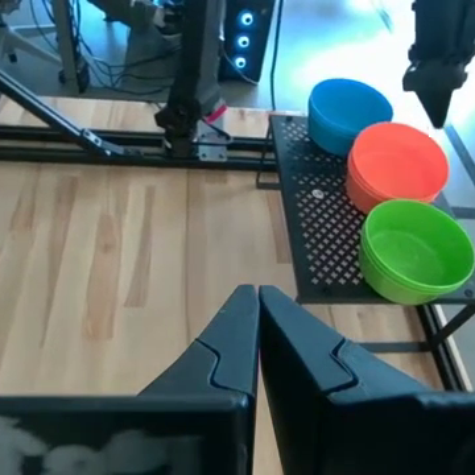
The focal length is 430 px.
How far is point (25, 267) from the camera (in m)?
0.627
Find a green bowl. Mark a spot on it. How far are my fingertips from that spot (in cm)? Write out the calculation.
Where the fingertips would meet: pixel (268, 307), depth ≈ 10.9 cm
Green bowl: pixel (417, 246), depth ≈ 51.3 cm
Forward = object depth − fingertip depth = 51.3 − 10.9 = 40.4 cm
Right of the fingertips ≈ 21.9 cm
Down from the fingertips ≈ -0.4 cm
Distance = √(forward² + right² + down²) = √(40.4² + 21.9² + (-0.4)²) = 46.0 cm
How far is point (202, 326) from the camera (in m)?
0.600
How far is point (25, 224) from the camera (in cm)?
67.2
